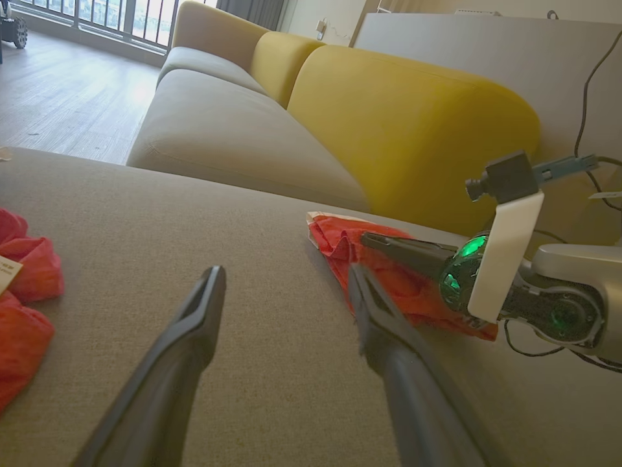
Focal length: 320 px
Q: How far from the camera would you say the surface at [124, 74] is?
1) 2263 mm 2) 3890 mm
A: 1)
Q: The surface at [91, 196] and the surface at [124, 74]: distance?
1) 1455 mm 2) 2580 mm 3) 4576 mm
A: 2)
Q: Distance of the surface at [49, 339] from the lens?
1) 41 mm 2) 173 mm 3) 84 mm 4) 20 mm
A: 2)
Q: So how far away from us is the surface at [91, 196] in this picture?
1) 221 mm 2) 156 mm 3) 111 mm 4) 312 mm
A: 4)
